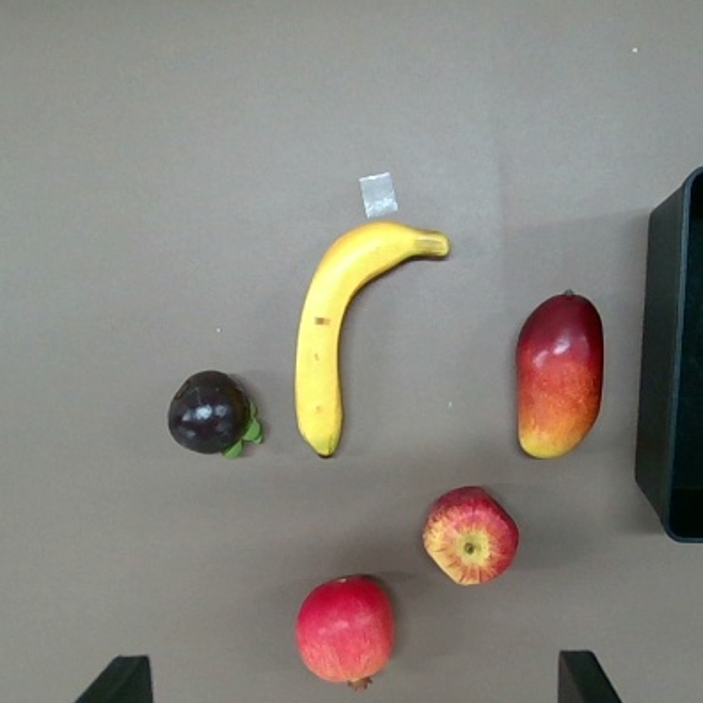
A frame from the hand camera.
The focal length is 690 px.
**Question:** I want to add a text label beside the apple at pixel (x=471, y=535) on its side away from the gripper. Should it go to the left or right of the apple?
**Answer:** right

**Question:** Suppose the apple and a cup placed at the exact middle of the image trade positions. Which way does the cup travel, left or right?
**Answer:** right

